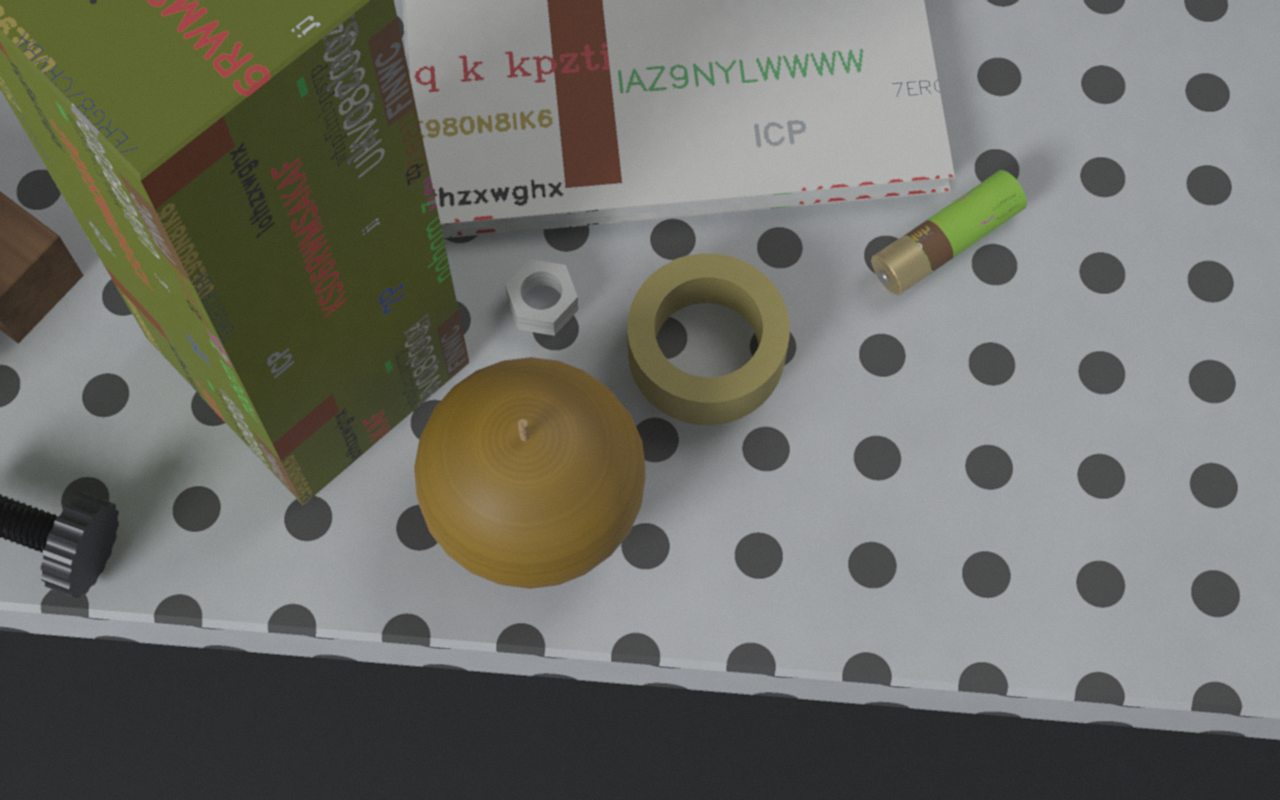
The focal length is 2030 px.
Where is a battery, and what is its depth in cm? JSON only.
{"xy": [949, 232], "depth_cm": 61.1}
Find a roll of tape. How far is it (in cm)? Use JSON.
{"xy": [719, 289], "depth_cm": 60.8}
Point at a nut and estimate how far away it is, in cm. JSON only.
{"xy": [541, 277], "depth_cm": 61.5}
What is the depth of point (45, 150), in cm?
48.6
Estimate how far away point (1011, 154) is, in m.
0.637
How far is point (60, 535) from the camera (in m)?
0.562
